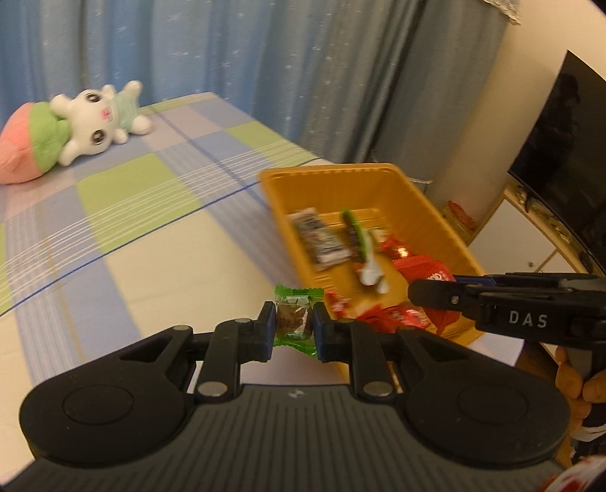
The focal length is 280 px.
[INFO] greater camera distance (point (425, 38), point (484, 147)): point (484, 147)
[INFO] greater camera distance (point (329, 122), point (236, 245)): point (329, 122)
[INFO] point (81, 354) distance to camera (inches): 7.9
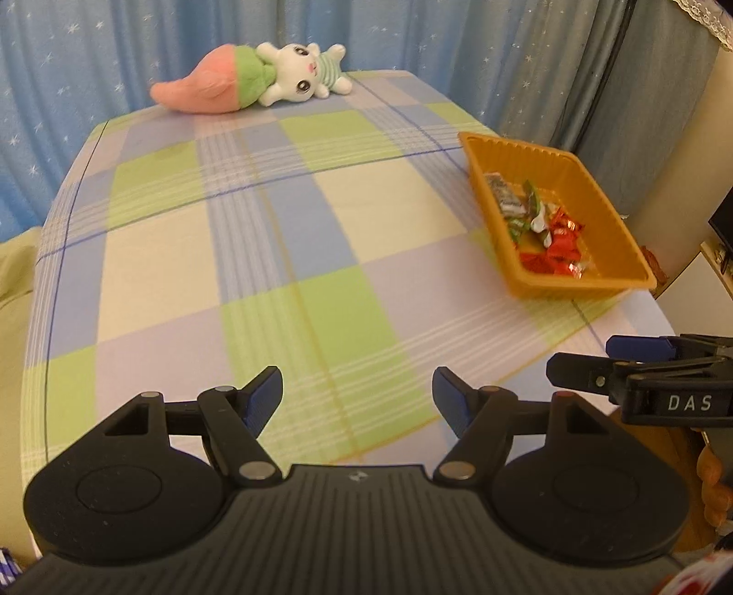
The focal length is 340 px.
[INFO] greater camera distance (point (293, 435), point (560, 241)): point (560, 241)
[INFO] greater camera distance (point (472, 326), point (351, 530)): point (472, 326)
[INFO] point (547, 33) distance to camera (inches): 33.4
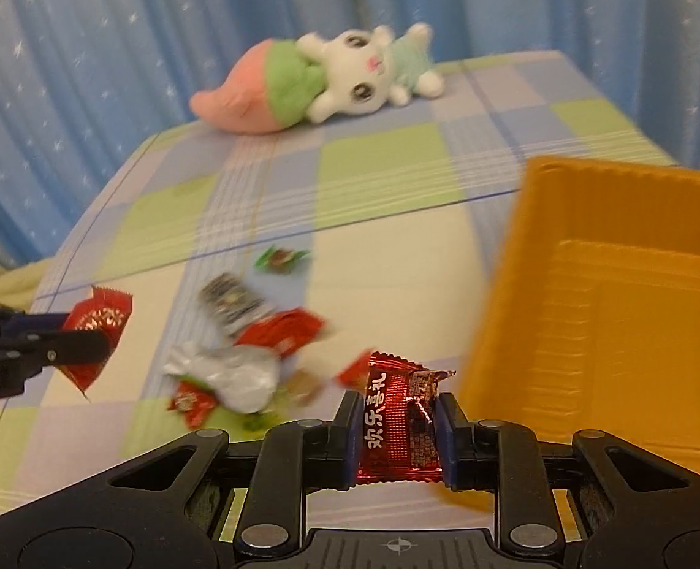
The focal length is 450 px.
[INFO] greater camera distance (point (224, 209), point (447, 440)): point (224, 209)
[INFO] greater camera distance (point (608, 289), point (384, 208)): point (384, 208)
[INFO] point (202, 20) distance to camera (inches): 28.8
